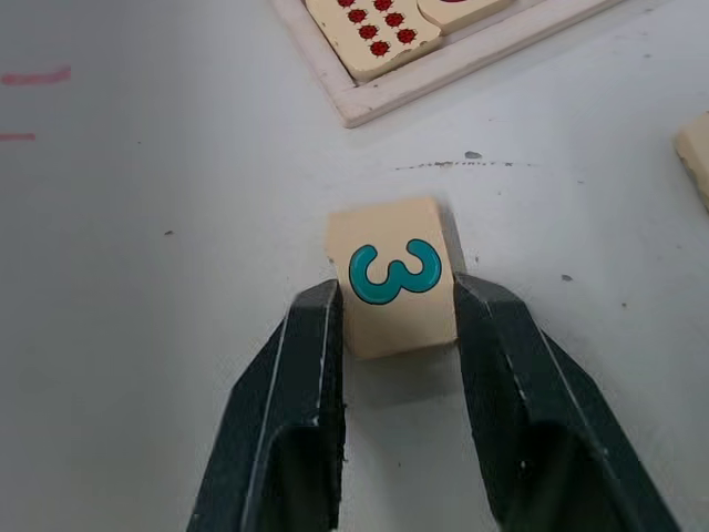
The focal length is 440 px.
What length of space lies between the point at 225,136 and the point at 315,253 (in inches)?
1.69

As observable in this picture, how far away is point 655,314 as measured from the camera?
9.7 cm

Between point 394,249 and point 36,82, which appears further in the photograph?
point 36,82

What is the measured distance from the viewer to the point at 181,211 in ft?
0.367

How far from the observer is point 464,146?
11.3 cm

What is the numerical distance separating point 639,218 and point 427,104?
0.062 metres

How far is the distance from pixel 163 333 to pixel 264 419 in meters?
0.053

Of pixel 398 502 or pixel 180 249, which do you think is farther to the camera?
pixel 180 249

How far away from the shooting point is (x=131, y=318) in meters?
0.104

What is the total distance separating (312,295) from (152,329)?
1.67 inches

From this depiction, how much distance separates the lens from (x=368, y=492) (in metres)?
0.088

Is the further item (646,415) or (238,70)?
(238,70)

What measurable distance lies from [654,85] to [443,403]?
0.103 meters

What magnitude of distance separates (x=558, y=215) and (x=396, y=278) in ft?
0.149

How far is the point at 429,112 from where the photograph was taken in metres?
0.117

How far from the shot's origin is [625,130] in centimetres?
11.1

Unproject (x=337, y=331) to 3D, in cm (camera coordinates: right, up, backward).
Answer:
(-0.3, -1.4, -8.3)

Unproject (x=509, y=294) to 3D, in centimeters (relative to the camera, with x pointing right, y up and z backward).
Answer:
(3.1, -0.6, -8.5)

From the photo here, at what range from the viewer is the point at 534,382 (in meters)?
0.063

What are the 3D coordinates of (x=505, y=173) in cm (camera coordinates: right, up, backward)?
(4.0, 2.3, -11.0)

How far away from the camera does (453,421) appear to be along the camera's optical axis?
0.302 feet
